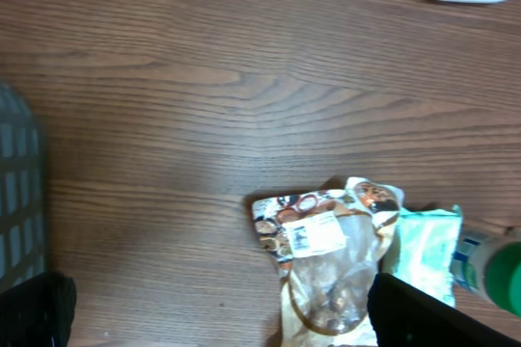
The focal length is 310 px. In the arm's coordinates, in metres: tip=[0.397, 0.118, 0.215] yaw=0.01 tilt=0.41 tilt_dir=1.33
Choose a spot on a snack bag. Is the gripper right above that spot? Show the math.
Snack bag: at (325, 229)
Going straight down, the gripper lands at: (196, 194)
Offset right in the picture ≈ 0.120 m
Offset up in the picture ≈ -0.029 m
Picture right, in the arm's axes = (cos(yaw), sin(yaw)) = (cos(0.01), sin(0.01)) = (1.000, 0.010)
Picture up, in the arm's axes = (-sin(yaw), cos(yaw)) = (-0.010, 1.000)
Move = offset right × picture right + offset up × picture up = 0.120 × (1.000, 0.010) + (-0.029) × (-0.010, 1.000) = (0.120, -0.028) m
Goal = tip + move = (0.397, 0.118) + (0.120, -0.028) = (0.517, 0.090) m
Length of the move = √(0.120² + (-0.028)²) = 0.123 m
Lined up (within 0.02 m)? 0.123 ≥ 0.02, so no
